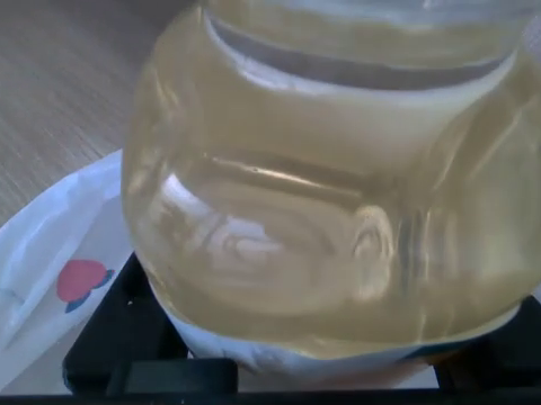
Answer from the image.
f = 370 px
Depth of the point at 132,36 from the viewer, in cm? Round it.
34
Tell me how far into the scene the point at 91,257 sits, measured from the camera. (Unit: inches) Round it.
8
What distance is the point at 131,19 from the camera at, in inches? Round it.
14
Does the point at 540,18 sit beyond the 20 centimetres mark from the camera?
Yep
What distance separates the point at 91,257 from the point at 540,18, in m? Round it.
0.35
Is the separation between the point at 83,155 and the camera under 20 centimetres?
Nope
